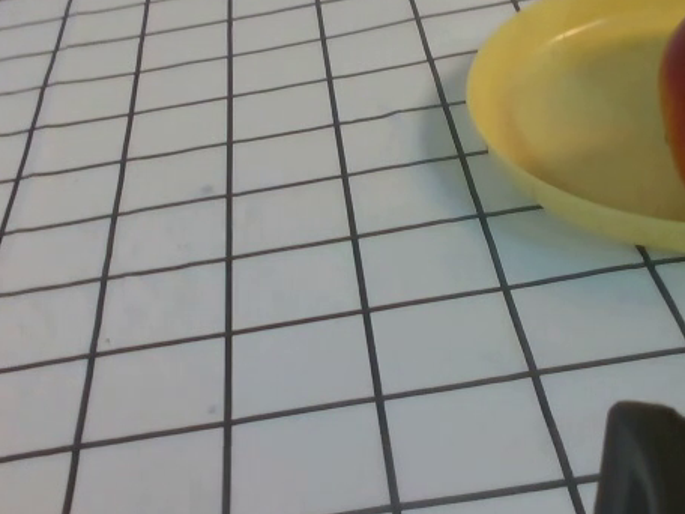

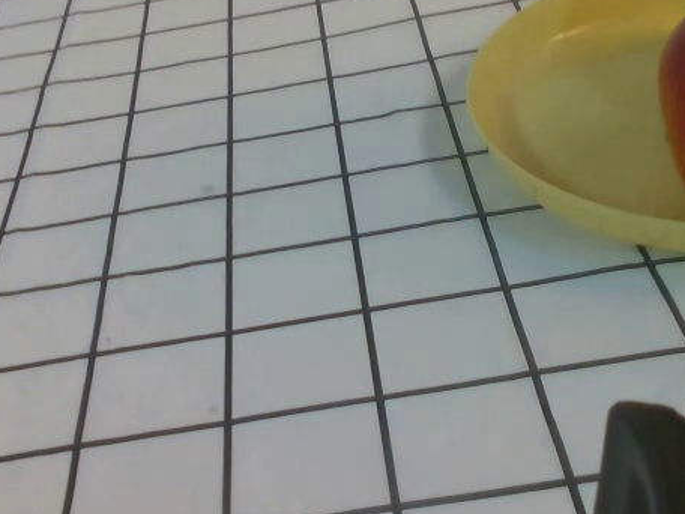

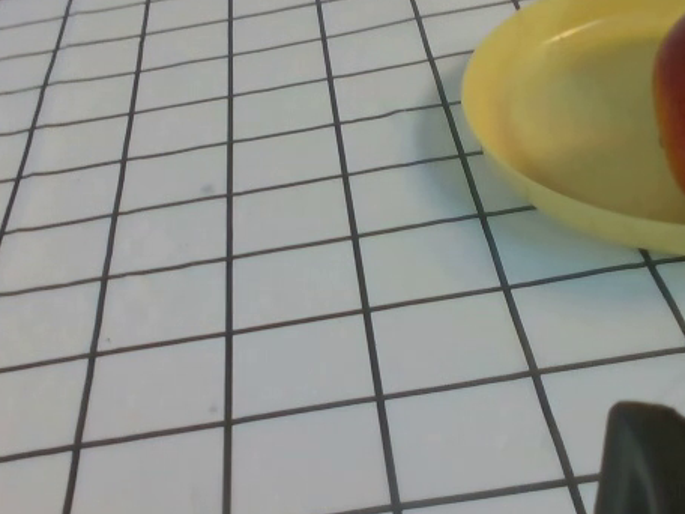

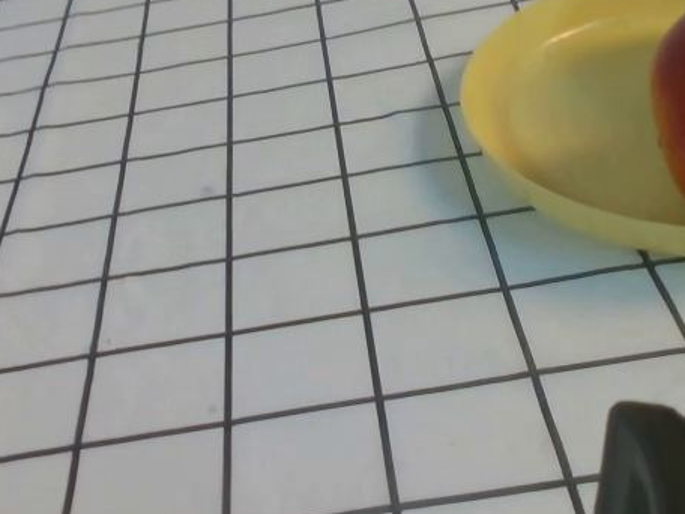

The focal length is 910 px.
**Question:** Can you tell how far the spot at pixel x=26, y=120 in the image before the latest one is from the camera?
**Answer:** Approx. 44.7 centimetres.

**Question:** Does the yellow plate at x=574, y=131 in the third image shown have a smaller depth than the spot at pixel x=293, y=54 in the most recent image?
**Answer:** Yes.

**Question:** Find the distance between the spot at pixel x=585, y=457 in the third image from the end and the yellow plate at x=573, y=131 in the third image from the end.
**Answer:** Approx. 15.7 centimetres.

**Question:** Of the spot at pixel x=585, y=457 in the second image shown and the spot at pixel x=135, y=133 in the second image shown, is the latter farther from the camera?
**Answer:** Yes.

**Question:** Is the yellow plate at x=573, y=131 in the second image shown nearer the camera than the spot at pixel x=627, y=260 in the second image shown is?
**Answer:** No.

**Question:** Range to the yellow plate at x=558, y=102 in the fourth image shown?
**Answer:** Approx. 38.7 centimetres.

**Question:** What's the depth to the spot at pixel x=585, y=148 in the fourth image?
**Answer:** Approx. 36.2 centimetres.

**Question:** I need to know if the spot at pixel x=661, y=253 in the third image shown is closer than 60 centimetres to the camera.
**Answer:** Yes.

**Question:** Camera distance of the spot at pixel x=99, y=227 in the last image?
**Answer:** Approx. 37.5 centimetres.

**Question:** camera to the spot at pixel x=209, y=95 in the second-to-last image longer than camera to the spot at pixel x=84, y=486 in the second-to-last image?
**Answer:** Yes.

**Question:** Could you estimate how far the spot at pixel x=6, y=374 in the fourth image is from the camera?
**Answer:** Approx. 31.7 centimetres.

